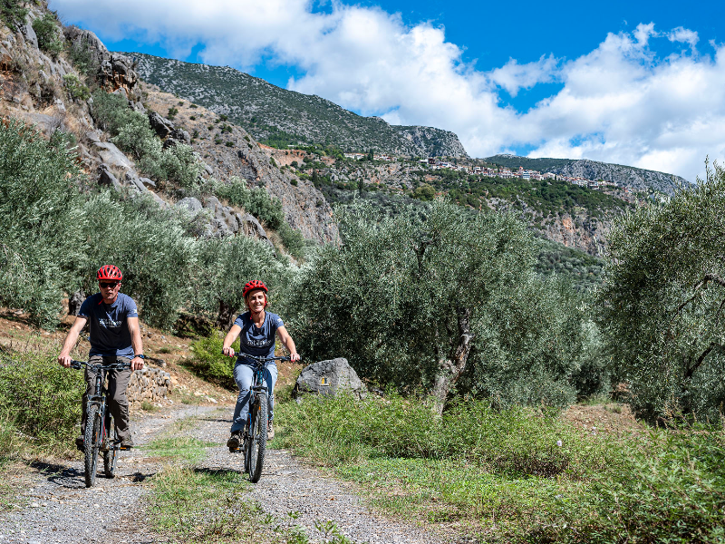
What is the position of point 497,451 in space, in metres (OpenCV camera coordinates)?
(1.98, 2.63, 7.18)

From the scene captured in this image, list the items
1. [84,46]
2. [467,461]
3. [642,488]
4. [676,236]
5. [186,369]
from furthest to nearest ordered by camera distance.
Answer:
[84,46], [186,369], [676,236], [467,461], [642,488]

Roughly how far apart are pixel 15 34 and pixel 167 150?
16239mm

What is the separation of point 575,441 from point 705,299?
8.66m

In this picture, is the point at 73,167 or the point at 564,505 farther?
the point at 73,167

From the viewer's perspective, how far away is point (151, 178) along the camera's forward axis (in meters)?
39.2

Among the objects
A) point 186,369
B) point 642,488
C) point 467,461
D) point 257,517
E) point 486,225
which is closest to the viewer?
point 642,488

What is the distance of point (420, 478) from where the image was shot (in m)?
6.12

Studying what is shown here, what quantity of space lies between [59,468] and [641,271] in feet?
44.2

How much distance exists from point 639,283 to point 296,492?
11487 mm

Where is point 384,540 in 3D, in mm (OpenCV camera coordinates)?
(184, 2244, 4093)

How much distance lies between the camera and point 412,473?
6.40m

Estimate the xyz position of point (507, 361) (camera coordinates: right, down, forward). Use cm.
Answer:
(470, 289, 1591)

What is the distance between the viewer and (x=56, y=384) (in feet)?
23.9

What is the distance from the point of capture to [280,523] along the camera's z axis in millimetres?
4325

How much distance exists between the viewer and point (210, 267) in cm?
2664

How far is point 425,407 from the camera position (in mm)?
9057

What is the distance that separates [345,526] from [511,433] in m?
3.77

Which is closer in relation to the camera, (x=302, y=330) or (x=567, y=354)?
(x=302, y=330)

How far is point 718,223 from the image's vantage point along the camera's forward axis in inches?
465

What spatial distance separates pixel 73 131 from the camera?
31440mm

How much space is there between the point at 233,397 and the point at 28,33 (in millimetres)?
28829

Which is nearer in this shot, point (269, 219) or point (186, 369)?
point (186, 369)
